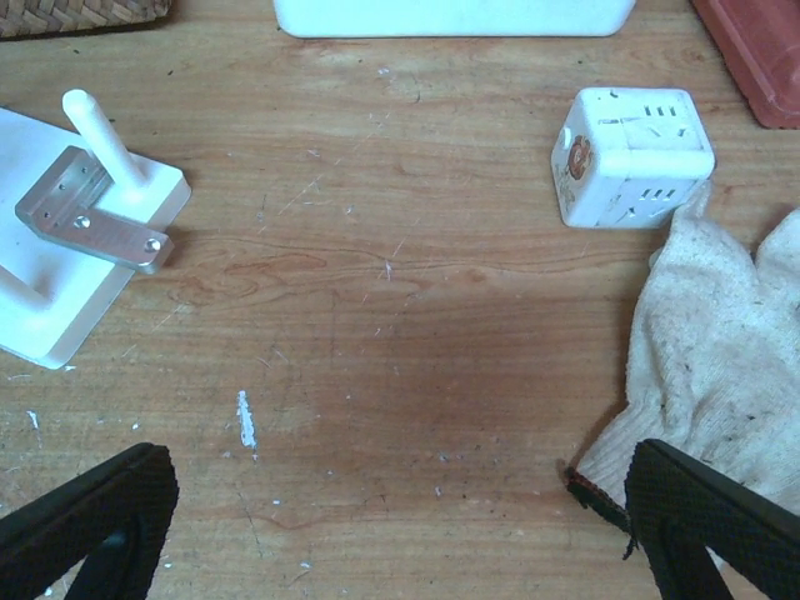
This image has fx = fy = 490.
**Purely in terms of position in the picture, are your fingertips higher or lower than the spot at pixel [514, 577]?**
higher

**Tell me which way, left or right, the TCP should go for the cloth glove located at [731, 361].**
right

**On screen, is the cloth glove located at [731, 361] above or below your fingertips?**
above

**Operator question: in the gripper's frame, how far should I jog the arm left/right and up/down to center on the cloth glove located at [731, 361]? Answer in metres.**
right 0.155 and down 0.057

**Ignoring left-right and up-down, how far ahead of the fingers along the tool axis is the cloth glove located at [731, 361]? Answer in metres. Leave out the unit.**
0.121

